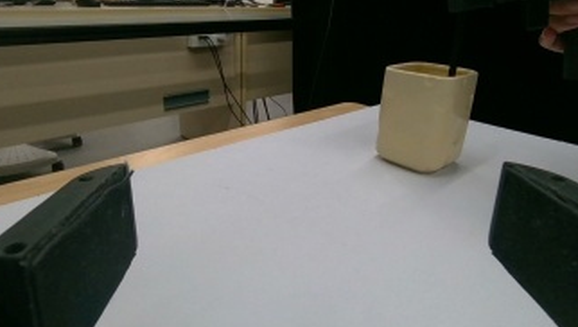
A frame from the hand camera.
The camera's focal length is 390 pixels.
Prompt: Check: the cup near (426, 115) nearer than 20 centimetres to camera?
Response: no

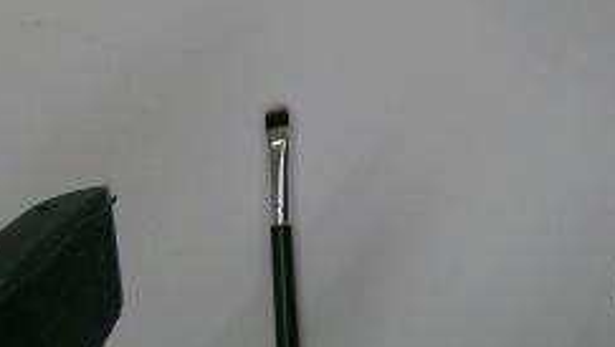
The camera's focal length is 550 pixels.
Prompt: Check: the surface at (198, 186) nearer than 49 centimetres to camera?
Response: yes

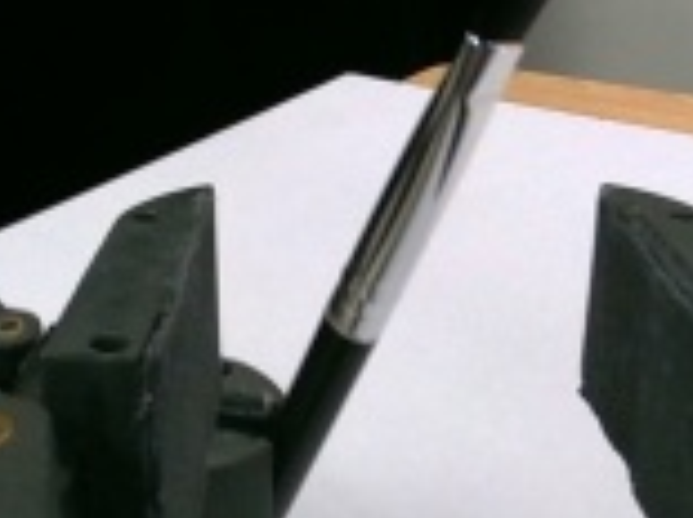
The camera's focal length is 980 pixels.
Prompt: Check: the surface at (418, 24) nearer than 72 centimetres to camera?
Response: no

